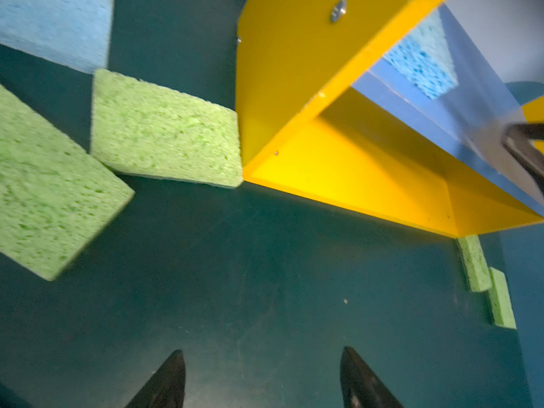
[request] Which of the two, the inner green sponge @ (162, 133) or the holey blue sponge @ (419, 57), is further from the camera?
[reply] Measured from the camera, the farther of the inner green sponge @ (162, 133) and the holey blue sponge @ (419, 57) is the inner green sponge.
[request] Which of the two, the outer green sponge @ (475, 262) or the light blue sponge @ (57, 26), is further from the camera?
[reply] Measured from the camera, the farther of the outer green sponge @ (475, 262) and the light blue sponge @ (57, 26) is the outer green sponge.
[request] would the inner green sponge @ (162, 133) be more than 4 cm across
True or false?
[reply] true
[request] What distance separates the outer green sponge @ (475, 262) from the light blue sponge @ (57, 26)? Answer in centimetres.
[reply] The light blue sponge @ (57, 26) lies at a distance from the outer green sponge @ (475, 262) of about 67.7 cm.
